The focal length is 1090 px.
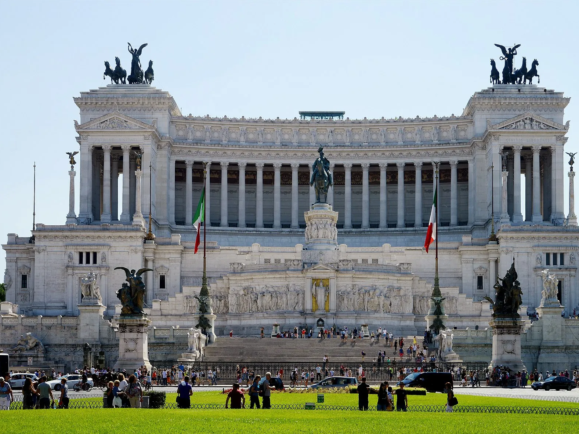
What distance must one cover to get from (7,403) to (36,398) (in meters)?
1.29

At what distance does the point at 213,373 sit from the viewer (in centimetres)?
6274

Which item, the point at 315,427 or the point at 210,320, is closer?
the point at 315,427

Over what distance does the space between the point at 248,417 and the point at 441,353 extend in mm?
35705

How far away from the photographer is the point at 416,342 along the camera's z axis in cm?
7696

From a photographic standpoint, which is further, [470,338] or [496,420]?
[470,338]

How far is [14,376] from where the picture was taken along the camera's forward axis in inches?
2426

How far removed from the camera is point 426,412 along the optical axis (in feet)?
130

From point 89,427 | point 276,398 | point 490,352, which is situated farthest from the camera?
point 490,352

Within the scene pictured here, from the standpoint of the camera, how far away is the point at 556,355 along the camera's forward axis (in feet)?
246

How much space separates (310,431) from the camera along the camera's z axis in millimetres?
30824

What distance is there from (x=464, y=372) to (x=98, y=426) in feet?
115

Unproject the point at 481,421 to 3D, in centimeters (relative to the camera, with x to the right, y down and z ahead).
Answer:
(608, 650, 3459)

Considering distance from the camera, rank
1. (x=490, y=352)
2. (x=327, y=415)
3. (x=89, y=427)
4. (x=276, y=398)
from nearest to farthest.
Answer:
(x=89, y=427) < (x=327, y=415) < (x=276, y=398) < (x=490, y=352)

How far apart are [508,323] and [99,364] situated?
26678mm

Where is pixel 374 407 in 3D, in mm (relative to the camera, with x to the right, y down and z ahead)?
(3362, 7508, 43140)

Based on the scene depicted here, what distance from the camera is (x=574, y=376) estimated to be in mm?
70314

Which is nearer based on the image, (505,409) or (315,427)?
(315,427)

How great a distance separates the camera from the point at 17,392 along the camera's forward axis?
59067 millimetres

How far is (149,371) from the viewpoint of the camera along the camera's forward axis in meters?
62.2

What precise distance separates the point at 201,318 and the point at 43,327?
11269mm

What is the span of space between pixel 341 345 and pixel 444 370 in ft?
41.5

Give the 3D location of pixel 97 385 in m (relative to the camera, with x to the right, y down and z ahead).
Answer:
(-10.39, 9.12, 59.73)
